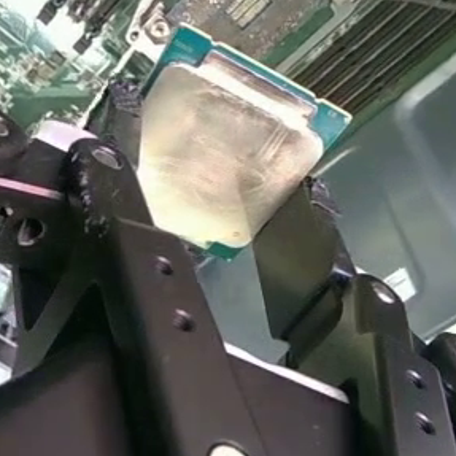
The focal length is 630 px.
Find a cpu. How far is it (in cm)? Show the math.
Pixel: (226, 151)
Edges: (140, 105), (291, 191)
Size in pixels = sqrt((291 - 140)^2 + (191 - 105)^2) = 174 px
Actual size: about 4.1 cm
Depth = focal length * actual size / size in pixels = 630 * 4.1 / 174 = 14.8 cm
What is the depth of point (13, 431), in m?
0.062
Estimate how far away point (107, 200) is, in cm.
10.0
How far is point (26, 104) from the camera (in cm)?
32.7
